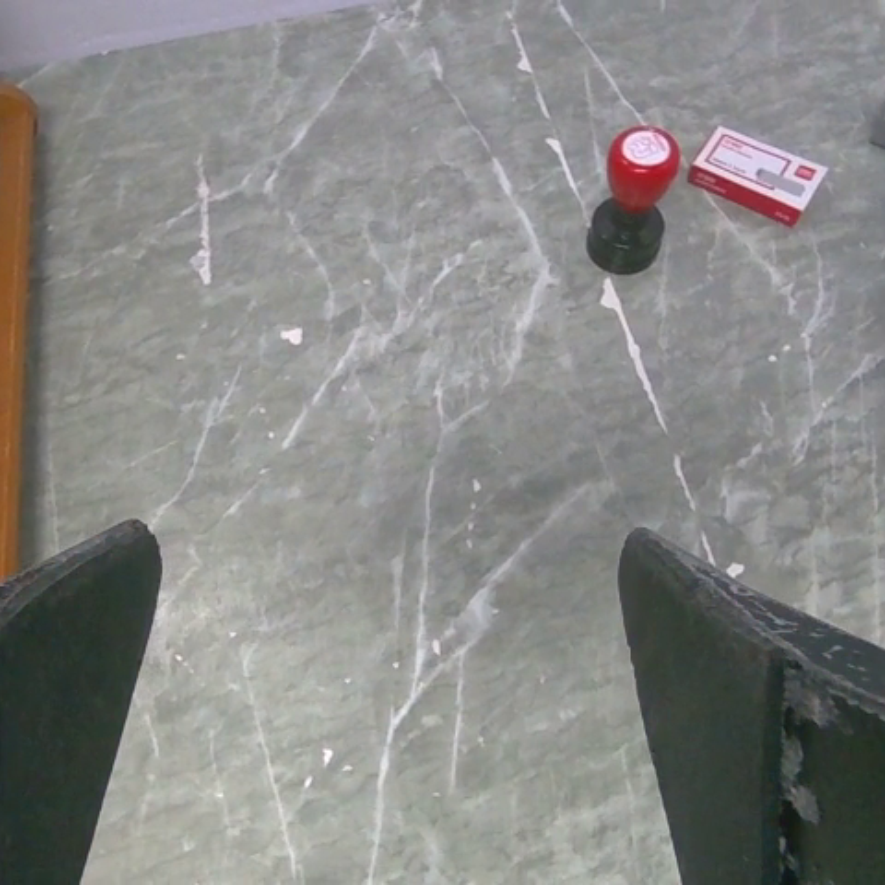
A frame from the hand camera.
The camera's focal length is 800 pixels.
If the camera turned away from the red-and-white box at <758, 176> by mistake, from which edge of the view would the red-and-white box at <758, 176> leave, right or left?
right
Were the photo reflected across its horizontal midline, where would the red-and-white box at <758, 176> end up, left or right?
right
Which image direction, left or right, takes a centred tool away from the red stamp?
left
